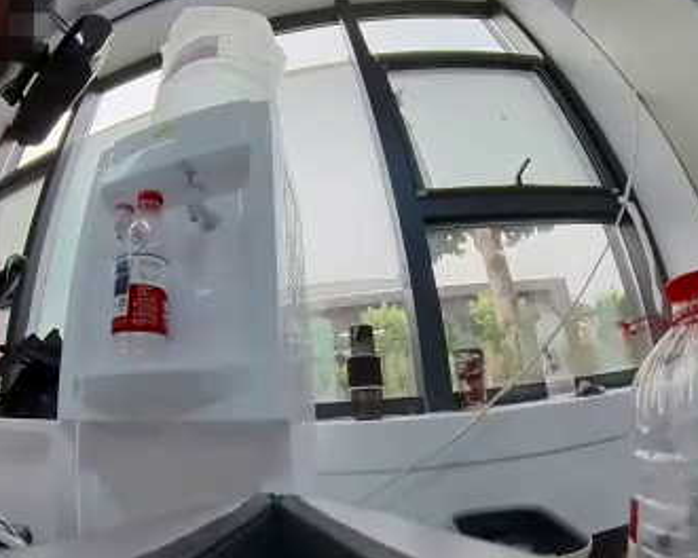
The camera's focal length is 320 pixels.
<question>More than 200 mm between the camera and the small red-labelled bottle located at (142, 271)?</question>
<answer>Yes</answer>
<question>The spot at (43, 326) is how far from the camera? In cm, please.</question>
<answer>99 cm</answer>
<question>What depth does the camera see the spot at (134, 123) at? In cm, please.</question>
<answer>142 cm</answer>
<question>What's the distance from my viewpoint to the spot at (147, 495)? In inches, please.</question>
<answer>11 in</answer>
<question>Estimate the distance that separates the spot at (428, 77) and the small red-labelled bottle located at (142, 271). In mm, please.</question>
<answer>1500 mm</answer>
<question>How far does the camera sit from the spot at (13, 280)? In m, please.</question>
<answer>0.79 m</answer>
